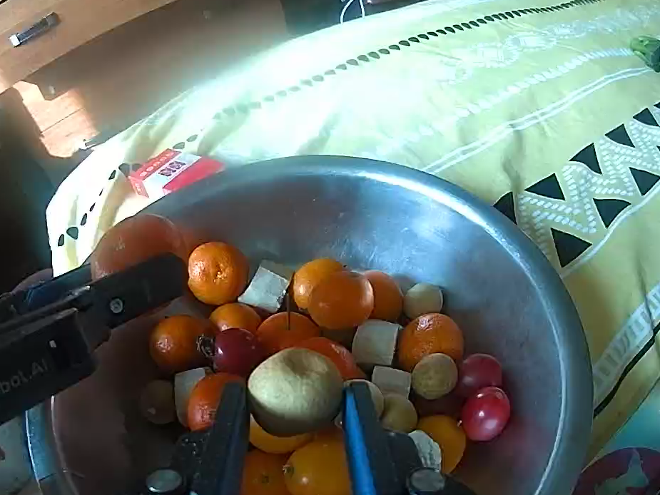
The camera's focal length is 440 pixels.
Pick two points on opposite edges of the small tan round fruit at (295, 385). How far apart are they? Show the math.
Real size ≈ 2.4 cm
Edges: (291, 347), (300, 433)
Apparent size = √((300 − 291)² + (433 − 347)²) = 86 px
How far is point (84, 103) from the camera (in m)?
0.941
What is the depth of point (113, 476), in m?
0.194
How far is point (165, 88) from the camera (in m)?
1.023
